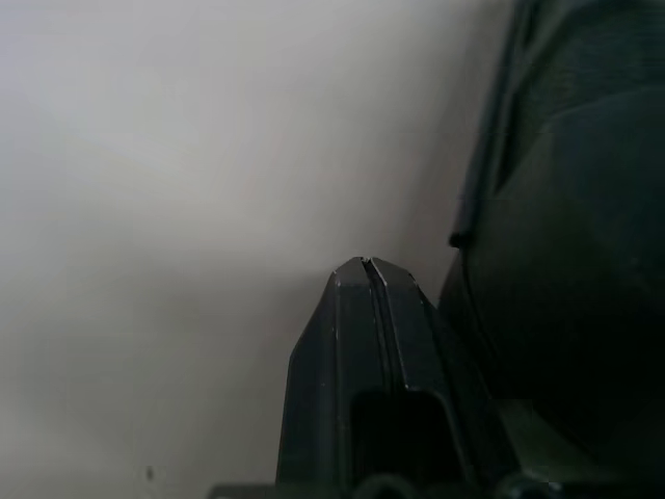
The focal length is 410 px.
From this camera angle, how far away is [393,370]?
60 millimetres

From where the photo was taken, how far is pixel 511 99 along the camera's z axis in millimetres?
94

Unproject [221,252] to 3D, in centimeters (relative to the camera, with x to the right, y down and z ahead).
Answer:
(-2.7, 0.1, 10.2)

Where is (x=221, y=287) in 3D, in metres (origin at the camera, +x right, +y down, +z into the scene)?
(-0.027, 0.009, 0.100)

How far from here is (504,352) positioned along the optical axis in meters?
0.070

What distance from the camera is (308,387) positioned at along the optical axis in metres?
0.061

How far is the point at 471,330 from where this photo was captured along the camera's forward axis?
7.6cm

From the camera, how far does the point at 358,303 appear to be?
0.070 metres

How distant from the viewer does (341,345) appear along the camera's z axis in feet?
0.205

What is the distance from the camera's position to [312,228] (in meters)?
0.107

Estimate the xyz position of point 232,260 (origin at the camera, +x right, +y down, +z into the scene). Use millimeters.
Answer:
(-25, 3, 102)

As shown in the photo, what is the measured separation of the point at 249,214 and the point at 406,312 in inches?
2.12

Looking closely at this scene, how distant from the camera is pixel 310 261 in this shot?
0.105 metres

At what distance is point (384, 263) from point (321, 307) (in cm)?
1.8
